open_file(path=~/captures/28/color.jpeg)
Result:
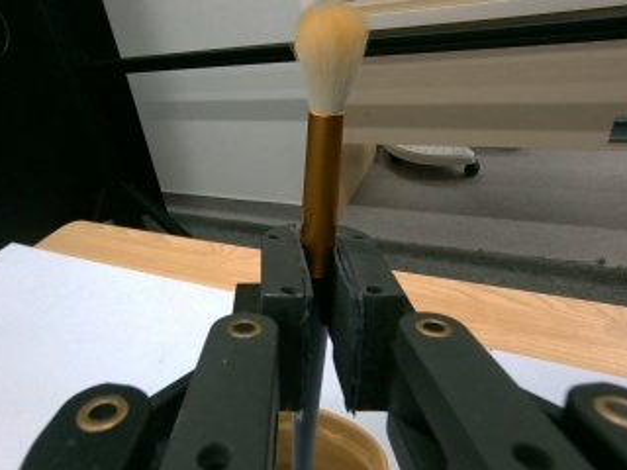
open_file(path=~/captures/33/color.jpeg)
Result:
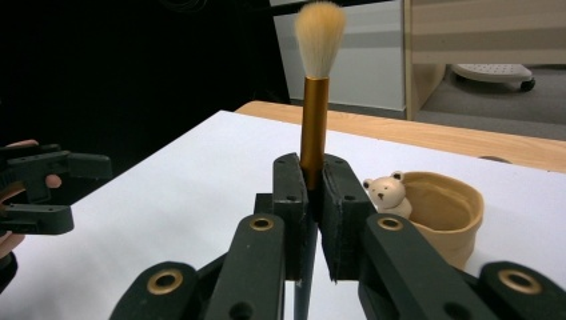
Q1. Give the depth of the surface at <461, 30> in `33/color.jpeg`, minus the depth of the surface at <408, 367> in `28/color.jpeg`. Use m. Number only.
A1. 1.12

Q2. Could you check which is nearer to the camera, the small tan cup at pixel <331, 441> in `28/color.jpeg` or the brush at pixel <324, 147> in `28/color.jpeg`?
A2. brush

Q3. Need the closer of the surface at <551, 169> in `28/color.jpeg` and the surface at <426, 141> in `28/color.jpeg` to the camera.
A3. surface at <426, 141> in `28/color.jpeg`

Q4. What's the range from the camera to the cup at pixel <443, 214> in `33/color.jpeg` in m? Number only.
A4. 0.26

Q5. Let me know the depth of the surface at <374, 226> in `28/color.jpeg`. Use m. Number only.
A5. 1.62

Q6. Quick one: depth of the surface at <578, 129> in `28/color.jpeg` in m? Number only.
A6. 1.22

